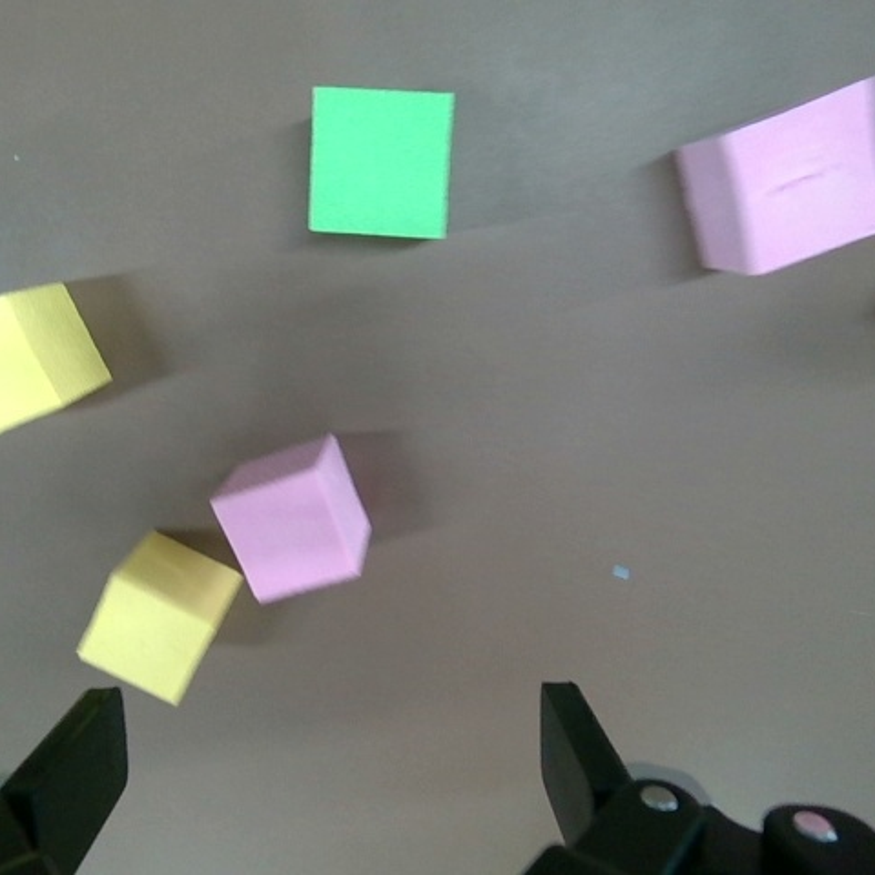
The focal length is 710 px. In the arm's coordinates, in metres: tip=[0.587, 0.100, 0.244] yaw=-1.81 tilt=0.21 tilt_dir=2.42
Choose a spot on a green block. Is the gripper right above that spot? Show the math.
Green block: pixel (381, 144)
Spot straight below the gripper: (399, 415)
Gap right in the image ≈ -0.004 m
Gap up in the image ≈ 0.138 m
Image right, in the arm's axes = (cos(yaw), sin(yaw)) = (cos(-1.81), sin(-1.81)) = (-0.237, -0.972)
Image up, in the arm's axes = (-sin(yaw), cos(yaw)) = (0.972, -0.237)
Move = gap right × image right + gap up × image up = -0.004 × (-0.237, -0.972) + 0.138 × (0.972, -0.237) = (0.135, -0.029) m
New position = tip + move = (0.587, 0.100) + (0.135, -0.029) = (0.722, 0.071) m
Distance to move = √(0.135² + (-0.029)²) = 0.138 m
Lined up (within 0.02 m)? 0.138 ≥ 0.02, so no
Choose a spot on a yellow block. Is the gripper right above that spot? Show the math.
Yellow block: pixel (13, 360)
Spot straight below the gripper: (399, 415)
Gap right in the image ≈ -0.185 m
Gap up in the image ≈ 0.042 m
Image right, in the arm's axes = (cos(yaw), sin(yaw)) = (cos(-1.81), sin(-1.81)) = (-0.237, -0.972)
Image up, in the arm's axes = (-sin(yaw), cos(yaw)) = (0.972, -0.237)
Move = gap right × image right + gap up × image up = -0.185 × (-0.237, -0.972) + 0.042 × (0.972, -0.237) = (0.085, 0.170) m
New position = tip + move = (0.587, 0.100) + (0.085, 0.170) = (0.672, 0.270) m
Distance to move = √(0.085² + 0.170²) = 0.190 m
Lined up (within 0.02 m)? 0.190 ≥ 0.02, so no
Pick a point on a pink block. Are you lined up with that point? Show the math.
Pink block: pixel (782, 190)
Spot straight below the gripper: (399, 415)
Gap right in the image ≈ 0.170 m
Gap up in the image ≈ 0.119 m
Image right, in the arm's axes = (cos(yaw), sin(yaw)) = (cos(-1.81), sin(-1.81)) = (-0.237, -0.972)
Image up, in the arm's axes = (-sin(yaw), cos(yaw)) = (0.972, -0.237)
Move = gap right × image right + gap up × image up = 0.170 × (-0.237, -0.972) + 0.119 × (0.972, -0.237) = (0.075, -0.193) m
New position = tip + move = (0.587, 0.100) + (0.075, -0.193) = (0.662, -0.093) m
Distance to move = √(0.075² + (-0.193)²) = 0.207 m
Lined up (within 0.02 m)? 0.207 ≥ 0.02, so no
